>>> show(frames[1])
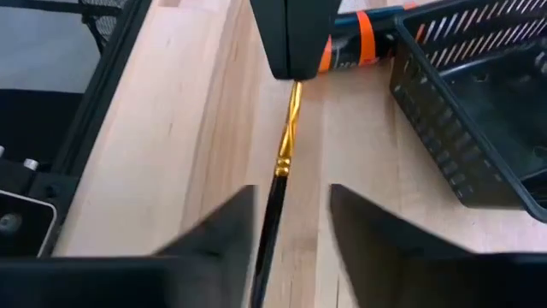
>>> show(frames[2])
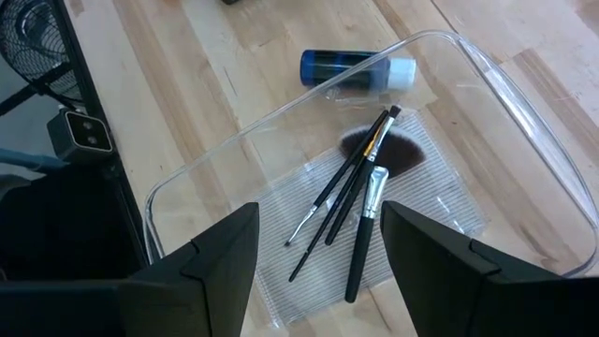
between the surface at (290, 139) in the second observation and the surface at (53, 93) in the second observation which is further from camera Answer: the surface at (53, 93) in the second observation
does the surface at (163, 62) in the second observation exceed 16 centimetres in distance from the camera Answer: yes
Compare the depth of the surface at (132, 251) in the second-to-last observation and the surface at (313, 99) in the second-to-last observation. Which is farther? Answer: the surface at (313, 99) in the second-to-last observation
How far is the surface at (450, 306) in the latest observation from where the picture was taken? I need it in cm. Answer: approx. 7.2 centimetres
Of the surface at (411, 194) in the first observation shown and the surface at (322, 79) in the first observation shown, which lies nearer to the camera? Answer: the surface at (411, 194) in the first observation shown
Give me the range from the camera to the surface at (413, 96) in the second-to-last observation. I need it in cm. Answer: approx. 15.5 centimetres
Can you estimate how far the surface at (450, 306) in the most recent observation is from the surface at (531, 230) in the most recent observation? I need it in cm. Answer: approx. 23.0 centimetres
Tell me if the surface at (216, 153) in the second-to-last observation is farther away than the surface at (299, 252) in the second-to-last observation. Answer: yes
